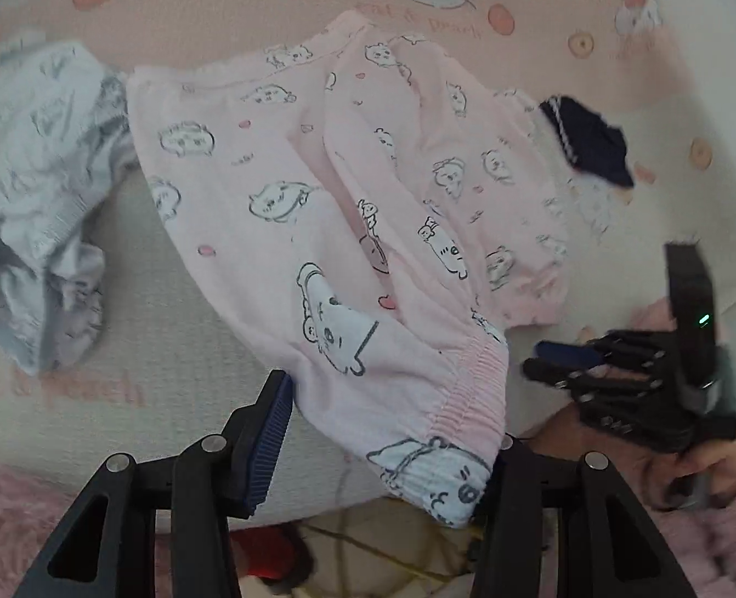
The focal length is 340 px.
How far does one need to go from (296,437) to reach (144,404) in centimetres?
9.9

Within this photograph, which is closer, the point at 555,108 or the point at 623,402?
the point at 623,402

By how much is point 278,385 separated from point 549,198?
13.08 inches

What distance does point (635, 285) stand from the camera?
34.3 centimetres

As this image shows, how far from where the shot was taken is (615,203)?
37.1 cm

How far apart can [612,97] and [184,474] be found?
802 mm

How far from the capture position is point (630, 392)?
162 millimetres

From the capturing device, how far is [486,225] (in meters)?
0.271

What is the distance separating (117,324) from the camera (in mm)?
173

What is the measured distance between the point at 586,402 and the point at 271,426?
192mm

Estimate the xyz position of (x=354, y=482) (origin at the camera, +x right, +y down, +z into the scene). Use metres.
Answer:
(-0.008, 0.121, 0.200)

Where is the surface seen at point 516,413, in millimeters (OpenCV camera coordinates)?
(123, 95, 248)

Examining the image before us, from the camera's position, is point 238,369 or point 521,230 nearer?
point 238,369

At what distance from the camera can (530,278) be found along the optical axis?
0.272m

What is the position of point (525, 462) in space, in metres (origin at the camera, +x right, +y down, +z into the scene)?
(0.038, 0.040, 0.068)

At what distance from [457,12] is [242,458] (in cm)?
57.2

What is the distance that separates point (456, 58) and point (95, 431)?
0.528m

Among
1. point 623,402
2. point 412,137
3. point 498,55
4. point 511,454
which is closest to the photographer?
point 511,454

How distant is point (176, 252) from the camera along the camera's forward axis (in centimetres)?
19.8

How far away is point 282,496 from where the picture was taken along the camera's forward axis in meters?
0.183

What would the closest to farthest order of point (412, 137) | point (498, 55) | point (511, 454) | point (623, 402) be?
point (511, 454) < point (623, 402) < point (412, 137) < point (498, 55)

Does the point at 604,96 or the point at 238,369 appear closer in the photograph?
the point at 238,369

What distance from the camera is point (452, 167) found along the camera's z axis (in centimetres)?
27.2
